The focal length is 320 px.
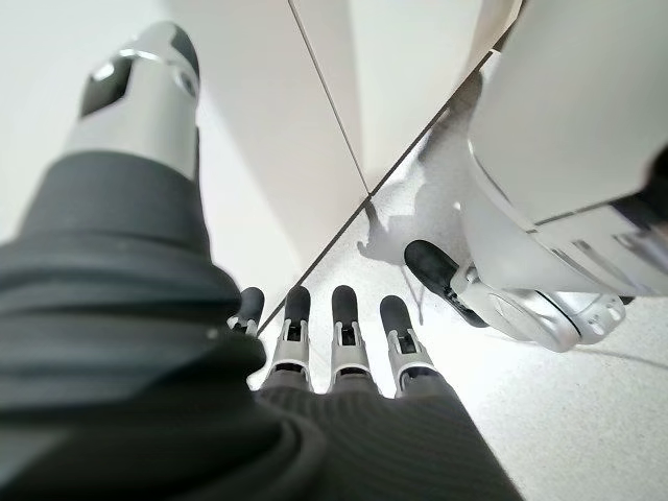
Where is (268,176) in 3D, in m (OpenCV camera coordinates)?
(-0.046, -0.058, 0.344)

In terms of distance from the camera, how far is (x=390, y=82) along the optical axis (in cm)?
41.3

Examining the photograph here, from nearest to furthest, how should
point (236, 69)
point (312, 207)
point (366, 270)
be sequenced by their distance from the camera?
point (236, 69), point (312, 207), point (366, 270)

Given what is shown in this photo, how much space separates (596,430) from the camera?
0.519m

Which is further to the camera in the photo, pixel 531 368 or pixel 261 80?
pixel 531 368

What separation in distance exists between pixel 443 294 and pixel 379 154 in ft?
0.913

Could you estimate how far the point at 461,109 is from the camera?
0.666 m

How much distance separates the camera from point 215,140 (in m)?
0.264

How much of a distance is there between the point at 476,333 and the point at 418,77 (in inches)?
17.47

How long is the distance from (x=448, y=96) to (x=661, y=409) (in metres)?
0.597

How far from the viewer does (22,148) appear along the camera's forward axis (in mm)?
173

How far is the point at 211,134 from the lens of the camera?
0.256m

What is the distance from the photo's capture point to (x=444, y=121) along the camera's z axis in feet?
2.200

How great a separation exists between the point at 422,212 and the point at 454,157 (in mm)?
127

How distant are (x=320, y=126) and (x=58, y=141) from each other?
241mm

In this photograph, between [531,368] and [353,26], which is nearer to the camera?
[353,26]

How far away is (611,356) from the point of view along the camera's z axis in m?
0.536

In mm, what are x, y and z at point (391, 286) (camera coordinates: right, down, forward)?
(157, 108, 642)

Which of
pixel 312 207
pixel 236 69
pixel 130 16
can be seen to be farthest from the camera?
pixel 312 207

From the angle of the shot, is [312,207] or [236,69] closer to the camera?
[236,69]

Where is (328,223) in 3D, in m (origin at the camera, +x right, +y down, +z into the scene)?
(0.027, -0.013, 0.551)

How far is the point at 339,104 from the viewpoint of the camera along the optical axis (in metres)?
0.361

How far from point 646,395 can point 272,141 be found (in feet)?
2.226
